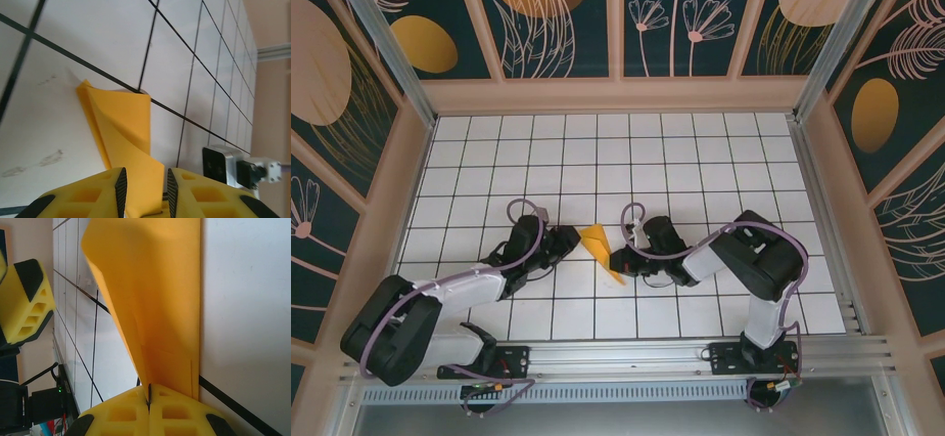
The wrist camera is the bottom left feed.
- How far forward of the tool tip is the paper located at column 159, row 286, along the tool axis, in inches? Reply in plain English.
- The axial distance from the jaws to the paper located at column 159, row 286 is 0.8 inches.
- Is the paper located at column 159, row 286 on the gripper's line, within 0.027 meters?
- no
